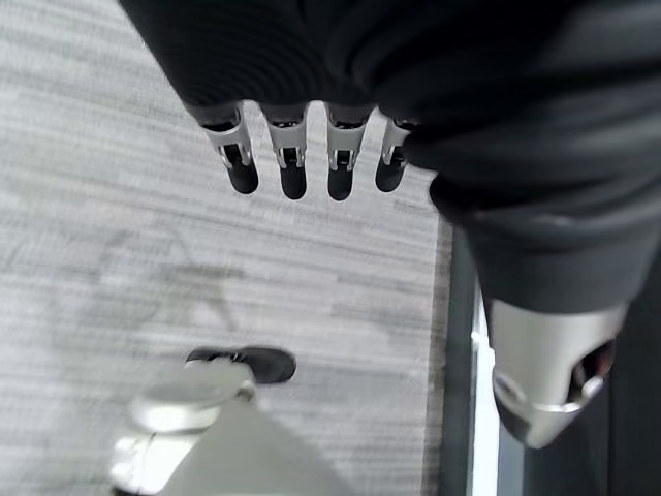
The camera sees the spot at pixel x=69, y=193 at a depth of 0.56 m.
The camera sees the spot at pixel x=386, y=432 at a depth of 0.69 m.
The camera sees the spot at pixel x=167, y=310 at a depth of 0.58 m.
